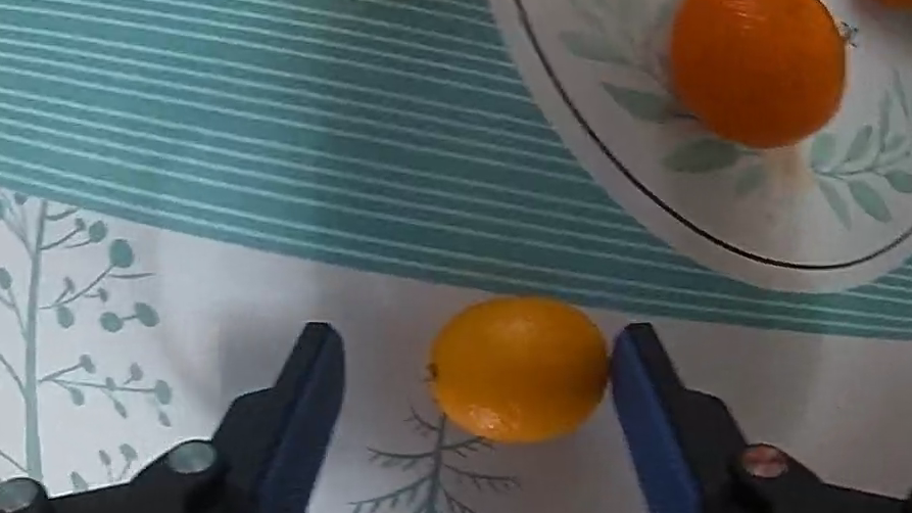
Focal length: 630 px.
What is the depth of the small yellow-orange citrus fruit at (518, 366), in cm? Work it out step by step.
Physical size ≈ 2.8 cm
Edge pixels: (518, 296), (518, 444)
Size in the image = 444 - 296 = 148 px
Distance from the camera = focal length * physical size / size in the image = 630 * 2.8 / 148 = 11.9 cm
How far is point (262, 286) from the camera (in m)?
0.134
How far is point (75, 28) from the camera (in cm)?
13.3
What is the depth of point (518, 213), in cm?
14.6
